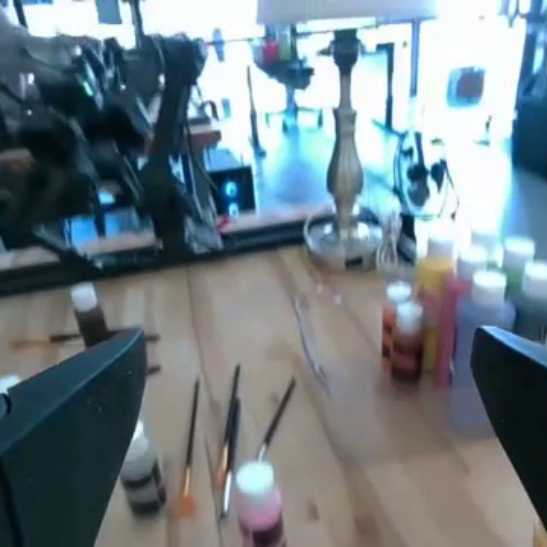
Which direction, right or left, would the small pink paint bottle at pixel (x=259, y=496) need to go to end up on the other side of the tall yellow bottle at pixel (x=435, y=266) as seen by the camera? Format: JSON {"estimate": "right"}
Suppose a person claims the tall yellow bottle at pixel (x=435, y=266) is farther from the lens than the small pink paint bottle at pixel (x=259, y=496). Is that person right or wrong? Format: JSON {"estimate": "right"}
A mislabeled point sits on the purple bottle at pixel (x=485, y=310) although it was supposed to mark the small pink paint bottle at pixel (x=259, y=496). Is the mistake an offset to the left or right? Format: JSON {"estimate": "right"}
